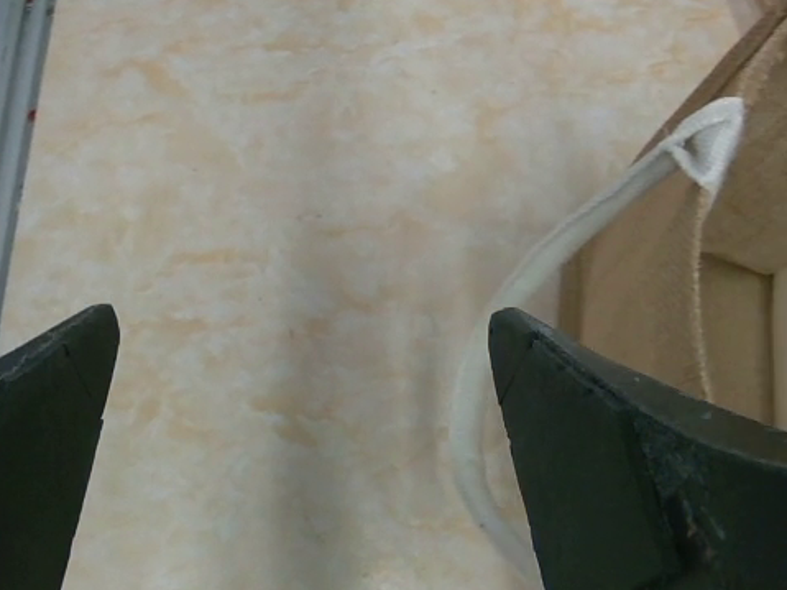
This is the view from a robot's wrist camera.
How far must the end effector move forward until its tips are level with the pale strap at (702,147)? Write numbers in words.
three inches
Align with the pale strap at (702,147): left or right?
right
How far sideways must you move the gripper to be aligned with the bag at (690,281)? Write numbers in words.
right: five inches
